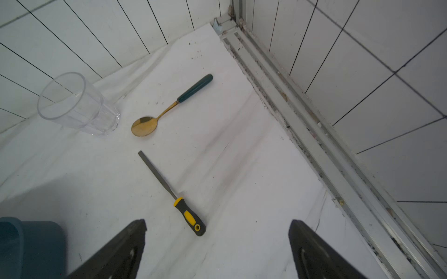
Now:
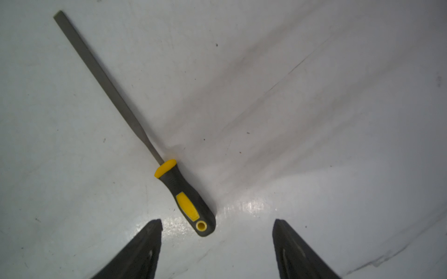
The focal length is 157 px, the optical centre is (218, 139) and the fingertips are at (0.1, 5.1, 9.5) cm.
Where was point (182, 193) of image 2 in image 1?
[186, 211]
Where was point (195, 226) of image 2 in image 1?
[194, 228]
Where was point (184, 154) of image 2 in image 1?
[186, 194]
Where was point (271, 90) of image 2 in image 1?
[218, 157]
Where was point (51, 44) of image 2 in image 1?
[135, 162]
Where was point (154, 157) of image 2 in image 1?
[173, 198]
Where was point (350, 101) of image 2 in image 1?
[251, 154]
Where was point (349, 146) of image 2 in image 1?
[259, 172]
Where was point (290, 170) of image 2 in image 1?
[237, 190]
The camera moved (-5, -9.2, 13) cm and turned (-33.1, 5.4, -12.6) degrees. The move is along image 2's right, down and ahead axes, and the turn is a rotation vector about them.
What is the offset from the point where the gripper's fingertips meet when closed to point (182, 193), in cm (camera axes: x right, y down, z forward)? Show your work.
Match in image 1: (186, 211)
Lens distortion: small
Corrected for the turn = (186, 211) rotated by (33.1, -5.4, 12.6) degrees = (168, 107)
Shift in y = 107 − 193 = -86 px
Pixels from centre = 107 − 139 = -32 px
Depth = (focal length × move down − pixels from centre × move ahead) / shift = (157 × (-9.2) − (-32) × 13) / (-86) = (-1444.4 − (-416)) / (-86) = -1028.4 / (-86) = 12.0 cm
Right of the camera ≈ -2.7 cm
Down from the camera ≈ 3.8 cm
Offset = (right, down, depth) − fingertips = (-2.7, 3.8, 12.0) − (0.1, 5.1, 9.5) = (-2.8, -1.3, 2.5) cm
Between the fingers? no
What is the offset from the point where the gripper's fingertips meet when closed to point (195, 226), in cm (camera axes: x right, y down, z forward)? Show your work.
Match in image 1: (194, 228)
Lens distortion: small
Corrected for the turn = (194, 228) rotated by (33.1, -5.4, 12.6) degrees = (175, 123)
Shift in y = 123 − 226 = -103 px
Pixels from centre = 123 − 139 = -16 px
Depth = (focal length × move down − pixels from centre × move ahead) / shift = (157 × (-9.2) − (-16) × 13) / (-103) = (-1444.4 − (-208)) / (-103) = -1236.4 / (-103) = 12.0 cm
Right of the camera ≈ -1.8 cm
Down from the camera ≈ 6.3 cm
Offset = (right, down, depth) − fingertips = (-1.8, 6.3, 12.0) − (0.1, 5.1, 9.5) = (-1.9, 1.2, 2.5) cm
Between the fingers? no
